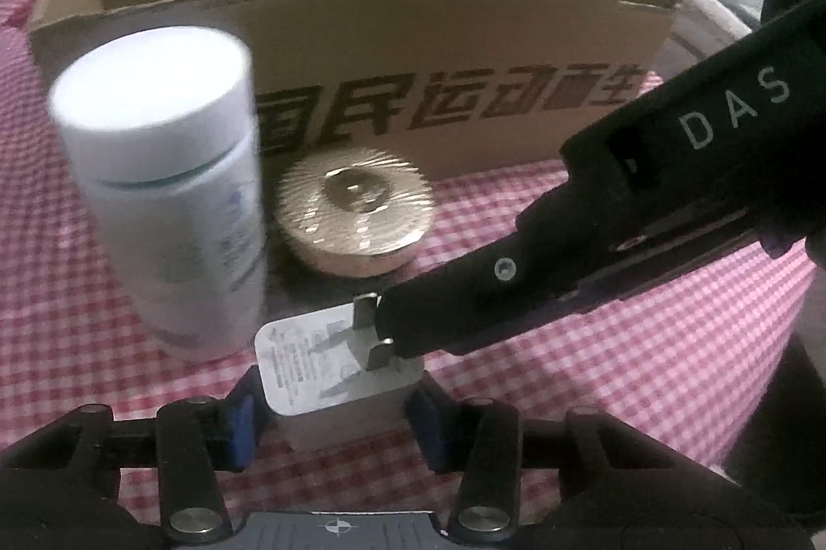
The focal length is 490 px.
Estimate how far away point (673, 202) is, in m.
0.061
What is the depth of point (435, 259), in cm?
21.1
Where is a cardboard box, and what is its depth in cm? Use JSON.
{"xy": [474, 63], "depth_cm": 18.4}
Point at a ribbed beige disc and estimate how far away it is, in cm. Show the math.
Position in the image: (355, 213)
Opposite edges: (277, 204), (431, 220)
Size in the image = √((431 - 277)² + (220 - 204)²) = 155 px
Physical size ≈ 5.4 cm
Depth = focal length × physical size / size in the image = 490 × 5.4 / 155 = 17.1 cm
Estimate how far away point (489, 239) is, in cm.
22.0
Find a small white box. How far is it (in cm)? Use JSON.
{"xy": [322, 392], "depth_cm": 11.6}
